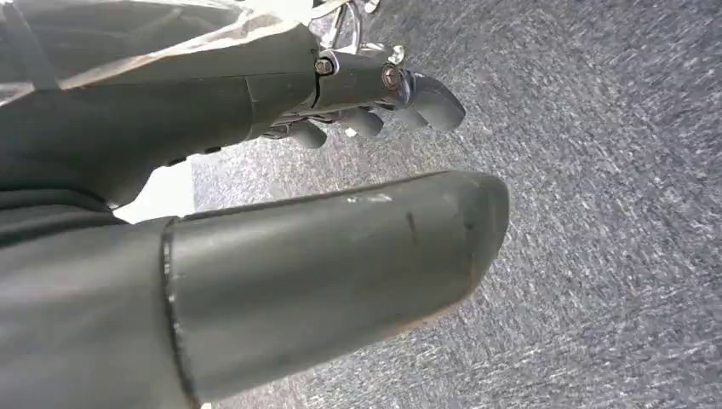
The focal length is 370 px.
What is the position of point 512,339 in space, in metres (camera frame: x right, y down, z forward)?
(0.224, 0.205, 0.559)

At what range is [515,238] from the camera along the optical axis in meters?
0.57

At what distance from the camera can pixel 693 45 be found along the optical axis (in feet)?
1.47

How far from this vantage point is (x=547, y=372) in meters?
0.52

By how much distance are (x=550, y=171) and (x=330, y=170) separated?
0.53m

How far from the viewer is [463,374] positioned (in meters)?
0.61

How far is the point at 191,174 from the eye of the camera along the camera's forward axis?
158.9cm

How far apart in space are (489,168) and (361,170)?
1.039 ft

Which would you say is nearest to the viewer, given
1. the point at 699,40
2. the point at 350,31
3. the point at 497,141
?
the point at 699,40

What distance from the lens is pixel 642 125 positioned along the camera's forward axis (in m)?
0.47

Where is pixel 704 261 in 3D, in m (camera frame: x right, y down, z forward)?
(0.390, 0.063, 0.417)

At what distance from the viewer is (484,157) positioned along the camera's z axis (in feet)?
2.07

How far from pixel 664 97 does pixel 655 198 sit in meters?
0.13

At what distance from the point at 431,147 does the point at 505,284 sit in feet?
0.95

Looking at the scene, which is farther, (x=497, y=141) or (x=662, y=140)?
(x=497, y=141)

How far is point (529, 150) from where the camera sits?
57.6 centimetres

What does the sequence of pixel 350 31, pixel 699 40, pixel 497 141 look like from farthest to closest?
1. pixel 350 31
2. pixel 497 141
3. pixel 699 40

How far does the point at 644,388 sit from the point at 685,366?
0.173 ft

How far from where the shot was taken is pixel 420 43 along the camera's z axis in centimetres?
76.5

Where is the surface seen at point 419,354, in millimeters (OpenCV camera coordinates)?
(97, 275, 679)

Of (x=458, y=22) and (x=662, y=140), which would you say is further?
(x=458, y=22)

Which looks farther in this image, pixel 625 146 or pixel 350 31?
pixel 350 31

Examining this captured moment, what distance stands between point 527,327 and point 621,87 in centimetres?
36.6
